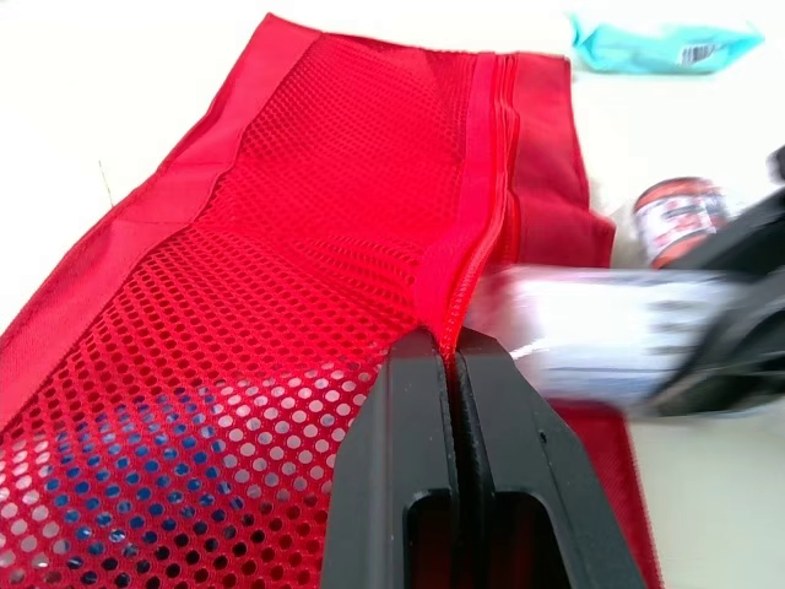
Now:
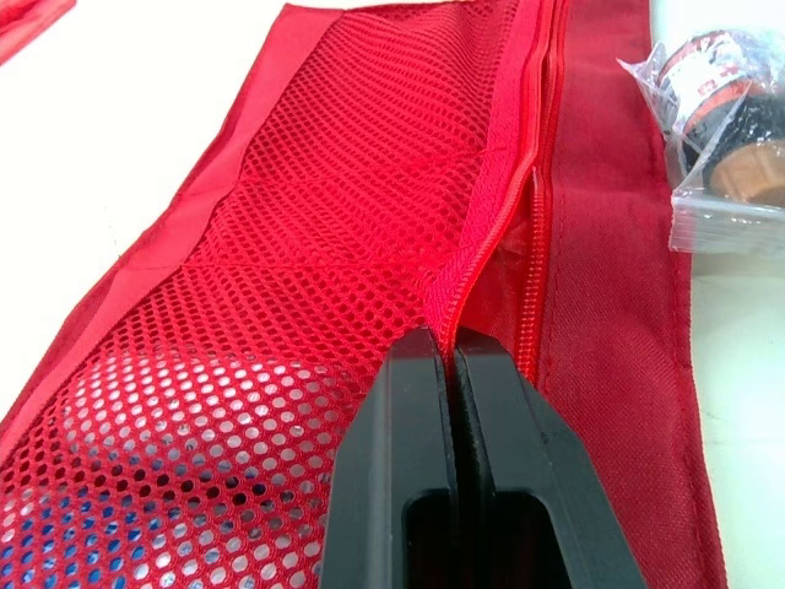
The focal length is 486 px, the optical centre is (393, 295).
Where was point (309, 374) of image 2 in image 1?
hidden
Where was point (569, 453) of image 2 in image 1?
on the gripper
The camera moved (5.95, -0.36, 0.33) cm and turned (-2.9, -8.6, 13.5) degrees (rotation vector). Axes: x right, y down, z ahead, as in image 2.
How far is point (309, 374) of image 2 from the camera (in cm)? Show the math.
Match in image 1: hidden, so can't triangulate
Depth by eye ~ 10.9 cm
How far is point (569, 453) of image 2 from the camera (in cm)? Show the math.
Match in image 1: it moves with the camera, so can't triangulate
Depth by eye ~ 6.1 cm
